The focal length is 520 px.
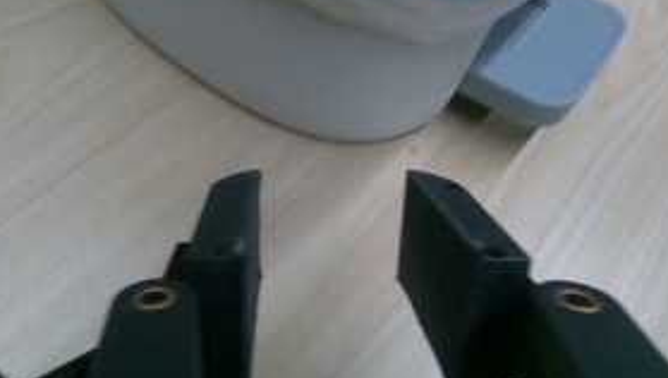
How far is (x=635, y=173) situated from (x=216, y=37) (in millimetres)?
158

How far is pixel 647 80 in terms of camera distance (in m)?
0.232

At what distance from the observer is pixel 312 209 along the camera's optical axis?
0.556ft

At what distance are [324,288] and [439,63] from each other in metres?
0.075

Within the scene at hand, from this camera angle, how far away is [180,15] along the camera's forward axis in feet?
0.544

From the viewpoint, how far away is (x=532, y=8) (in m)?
0.195

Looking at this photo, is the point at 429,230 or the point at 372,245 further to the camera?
the point at 372,245

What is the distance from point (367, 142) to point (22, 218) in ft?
0.382

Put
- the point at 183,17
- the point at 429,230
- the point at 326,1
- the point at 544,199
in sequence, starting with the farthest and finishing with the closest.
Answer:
the point at 544,199 > the point at 183,17 > the point at 326,1 > the point at 429,230

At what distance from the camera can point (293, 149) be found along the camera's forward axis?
0.181 meters

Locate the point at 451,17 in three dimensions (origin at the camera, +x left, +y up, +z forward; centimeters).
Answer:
(-2.8, 4.2, 13.0)

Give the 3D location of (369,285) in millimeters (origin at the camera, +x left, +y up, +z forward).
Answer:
(-10, -29, 159)

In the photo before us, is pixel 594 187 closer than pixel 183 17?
No

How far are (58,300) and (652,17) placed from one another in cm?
28.0

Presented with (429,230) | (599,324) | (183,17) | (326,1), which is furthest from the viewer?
(183,17)

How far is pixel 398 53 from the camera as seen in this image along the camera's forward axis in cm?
14.6

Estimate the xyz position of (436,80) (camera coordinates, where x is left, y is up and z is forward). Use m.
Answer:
(-0.032, 0.035, 0.168)

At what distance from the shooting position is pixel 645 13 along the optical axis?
25.9 cm

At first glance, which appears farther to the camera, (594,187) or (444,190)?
(594,187)

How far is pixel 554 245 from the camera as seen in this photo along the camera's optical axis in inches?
6.96

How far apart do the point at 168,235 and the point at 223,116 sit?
51 millimetres

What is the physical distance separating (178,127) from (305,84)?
0.050 metres

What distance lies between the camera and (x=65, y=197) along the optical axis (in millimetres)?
158
